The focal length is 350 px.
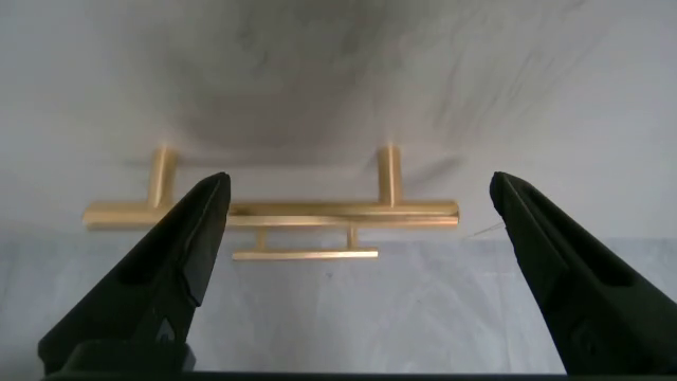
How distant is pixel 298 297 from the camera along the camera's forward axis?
20.36 inches

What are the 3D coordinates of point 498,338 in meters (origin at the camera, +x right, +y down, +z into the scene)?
(0.238, 0.219, 0.508)

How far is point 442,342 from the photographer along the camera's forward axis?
1.655 ft

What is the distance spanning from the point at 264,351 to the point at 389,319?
18.7 centimetres

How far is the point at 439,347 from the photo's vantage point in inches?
19.78

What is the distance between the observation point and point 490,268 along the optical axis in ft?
1.76

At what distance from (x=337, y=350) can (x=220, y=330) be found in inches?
6.84

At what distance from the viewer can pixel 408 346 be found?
1.646ft

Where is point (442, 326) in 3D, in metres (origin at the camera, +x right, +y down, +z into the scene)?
(0.156, 0.202, 0.510)

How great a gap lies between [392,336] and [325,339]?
9.9 cm

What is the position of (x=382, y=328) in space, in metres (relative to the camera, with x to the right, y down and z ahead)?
(0.066, 0.204, 0.508)

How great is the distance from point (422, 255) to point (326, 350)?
0.20m

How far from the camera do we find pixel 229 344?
49.8cm

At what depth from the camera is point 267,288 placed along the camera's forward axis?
52.0 cm

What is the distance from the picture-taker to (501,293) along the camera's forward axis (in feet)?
1.73

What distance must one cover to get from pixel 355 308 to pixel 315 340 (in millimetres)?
74

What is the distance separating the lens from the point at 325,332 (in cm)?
50.4
